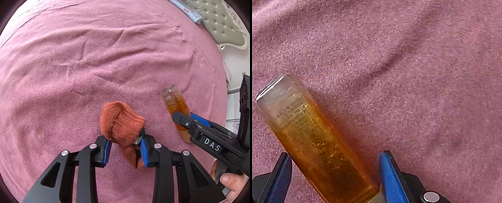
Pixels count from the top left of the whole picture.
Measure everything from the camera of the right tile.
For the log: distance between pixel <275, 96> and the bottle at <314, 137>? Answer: 3.2cm
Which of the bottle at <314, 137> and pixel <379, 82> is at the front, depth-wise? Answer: the bottle at <314, 137>
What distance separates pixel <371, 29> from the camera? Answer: 14.0cm
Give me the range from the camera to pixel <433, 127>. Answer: 13.0cm
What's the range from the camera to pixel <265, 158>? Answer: 12.4cm
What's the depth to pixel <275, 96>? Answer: 10.9cm
